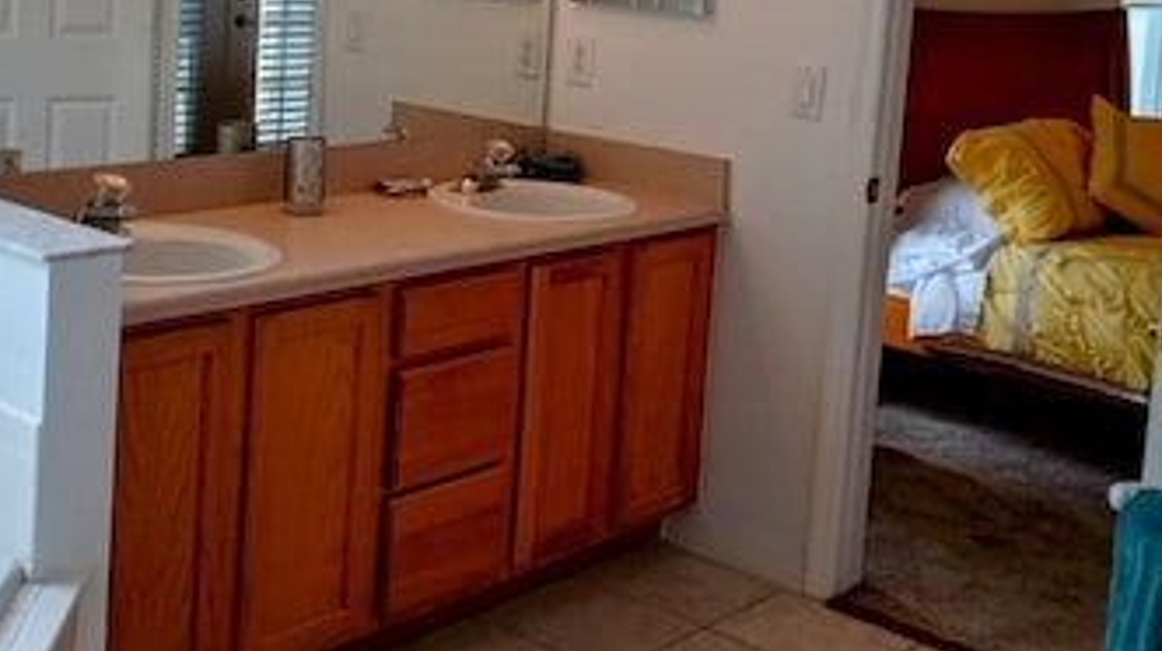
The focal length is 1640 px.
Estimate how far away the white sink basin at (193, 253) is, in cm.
293.2
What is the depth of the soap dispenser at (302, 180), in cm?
328.7
